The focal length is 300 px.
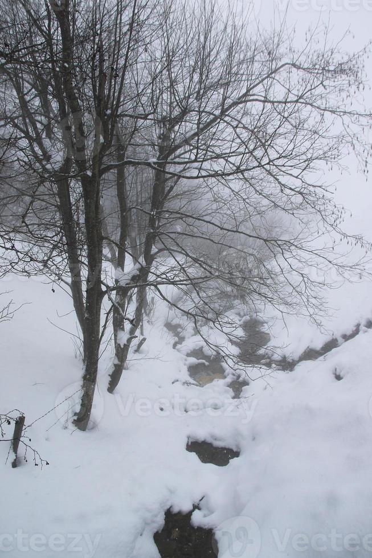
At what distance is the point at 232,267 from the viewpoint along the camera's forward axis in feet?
14.8

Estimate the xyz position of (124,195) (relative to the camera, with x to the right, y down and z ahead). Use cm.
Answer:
(-100, -137, 495)

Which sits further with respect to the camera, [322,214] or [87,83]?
[322,214]

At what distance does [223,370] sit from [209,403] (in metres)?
2.74

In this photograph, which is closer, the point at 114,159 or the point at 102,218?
the point at 102,218

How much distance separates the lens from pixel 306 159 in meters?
3.48

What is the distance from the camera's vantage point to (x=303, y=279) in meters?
4.19

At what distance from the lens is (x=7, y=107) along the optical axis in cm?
473

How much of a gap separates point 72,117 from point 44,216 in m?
2.78

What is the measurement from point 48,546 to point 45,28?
552 centimetres

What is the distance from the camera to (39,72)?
347 centimetres

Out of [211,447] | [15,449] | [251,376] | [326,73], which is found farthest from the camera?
[251,376]

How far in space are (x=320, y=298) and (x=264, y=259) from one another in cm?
101

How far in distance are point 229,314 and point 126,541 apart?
971 cm

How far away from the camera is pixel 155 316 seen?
12266mm

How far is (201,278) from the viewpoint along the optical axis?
12.4ft

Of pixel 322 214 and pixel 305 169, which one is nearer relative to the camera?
pixel 305 169

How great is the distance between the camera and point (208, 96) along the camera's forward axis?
3955mm

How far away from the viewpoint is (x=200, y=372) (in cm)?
880

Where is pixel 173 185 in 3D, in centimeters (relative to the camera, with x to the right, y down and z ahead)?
(-20, -148, 479)

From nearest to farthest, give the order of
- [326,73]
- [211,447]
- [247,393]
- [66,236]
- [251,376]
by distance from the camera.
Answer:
[66,236]
[326,73]
[211,447]
[247,393]
[251,376]

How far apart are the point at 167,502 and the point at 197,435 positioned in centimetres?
144

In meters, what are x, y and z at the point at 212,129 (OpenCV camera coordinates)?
(0.39, -2.18, 4.41)
